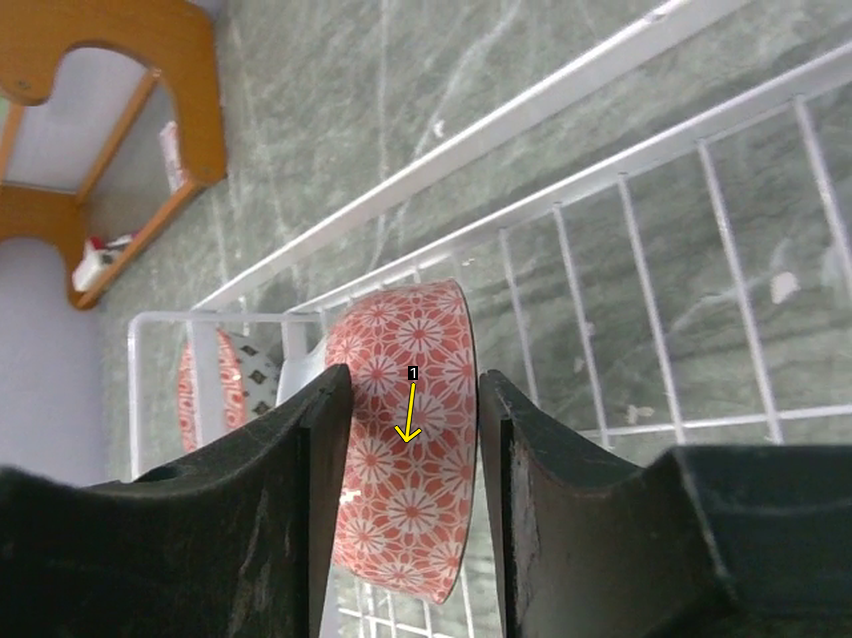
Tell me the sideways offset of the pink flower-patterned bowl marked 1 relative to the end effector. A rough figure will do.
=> 5 mm left.
